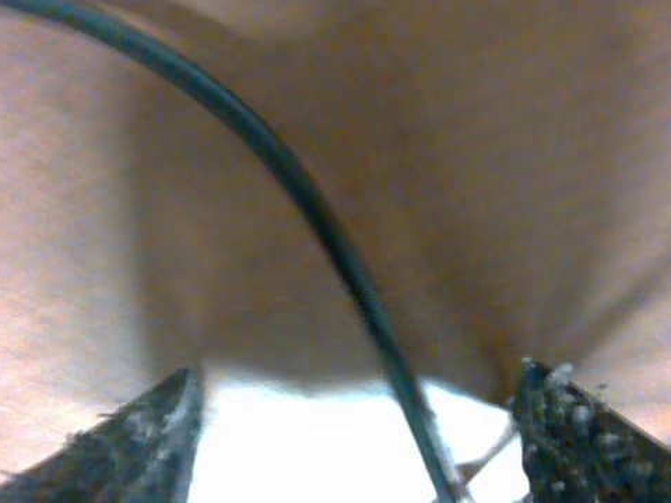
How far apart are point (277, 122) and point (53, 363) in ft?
0.236

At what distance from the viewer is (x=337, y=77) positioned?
84 millimetres

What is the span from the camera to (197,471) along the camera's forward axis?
0.106 meters

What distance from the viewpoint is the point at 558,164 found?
0.086 metres

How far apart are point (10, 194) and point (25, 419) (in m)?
0.051

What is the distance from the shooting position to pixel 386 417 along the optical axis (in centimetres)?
10.1

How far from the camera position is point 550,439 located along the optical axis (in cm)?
7.9

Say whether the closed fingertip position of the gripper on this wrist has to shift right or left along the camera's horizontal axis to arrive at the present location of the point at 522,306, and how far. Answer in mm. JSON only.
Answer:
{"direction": "right", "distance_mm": 36}

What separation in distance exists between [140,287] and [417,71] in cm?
7.0

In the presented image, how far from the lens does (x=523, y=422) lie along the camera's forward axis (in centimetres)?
9.2

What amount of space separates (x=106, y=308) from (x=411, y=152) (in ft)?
0.232

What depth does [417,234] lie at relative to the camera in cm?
9.1

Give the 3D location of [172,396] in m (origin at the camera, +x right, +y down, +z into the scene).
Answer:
(-0.030, 0.026, 0.084)

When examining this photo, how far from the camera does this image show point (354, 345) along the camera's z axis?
0.318 feet

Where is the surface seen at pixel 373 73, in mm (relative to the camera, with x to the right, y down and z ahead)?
(7, -33, 84)

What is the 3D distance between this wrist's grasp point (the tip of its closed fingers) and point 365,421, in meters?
0.008

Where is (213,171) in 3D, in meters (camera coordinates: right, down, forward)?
(-0.024, -0.016, 0.089)

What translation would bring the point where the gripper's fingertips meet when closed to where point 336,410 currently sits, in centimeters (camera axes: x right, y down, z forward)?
(-0.3, 0.1, 0.6)

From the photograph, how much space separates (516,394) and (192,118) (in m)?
0.088

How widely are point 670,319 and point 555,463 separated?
4.2 centimetres

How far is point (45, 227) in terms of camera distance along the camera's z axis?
0.093 m
